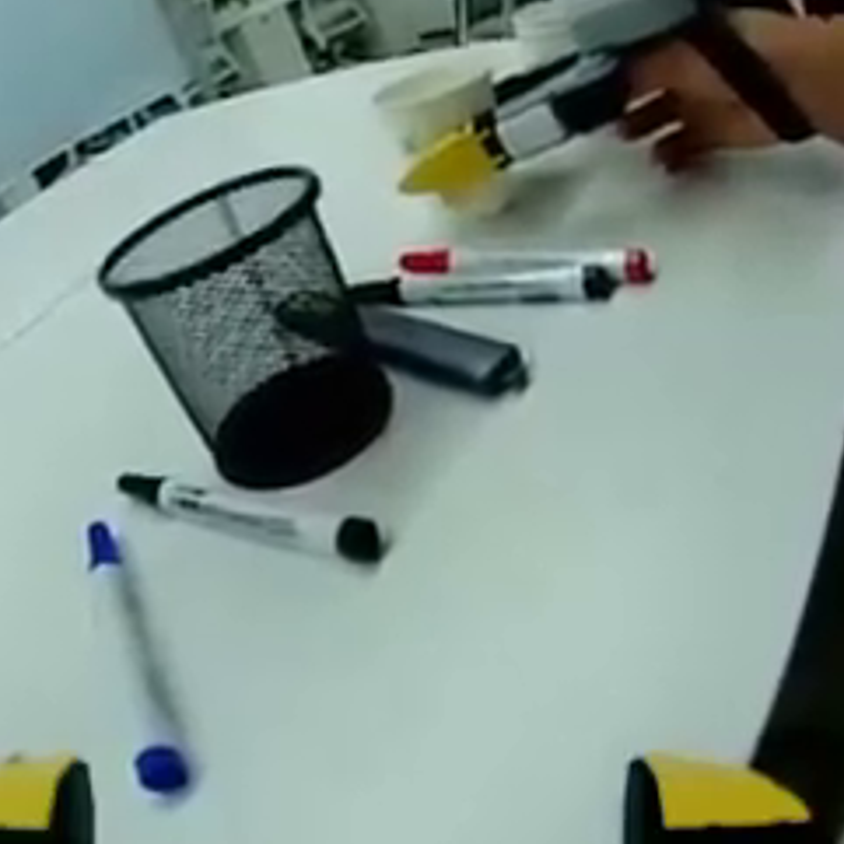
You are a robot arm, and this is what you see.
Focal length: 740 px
[request] Which way should the blue marker at <162, 768> be pushed to move it toward the middle of the photo, right or left?
(a) right (b) left
[reply] a
[request] With the origin at the blue marker at <162, 768> and x increasing to the left in the image, is the red marker at <425, 260>'s x coordinate positive or negative?
(a) positive (b) negative
[reply] b
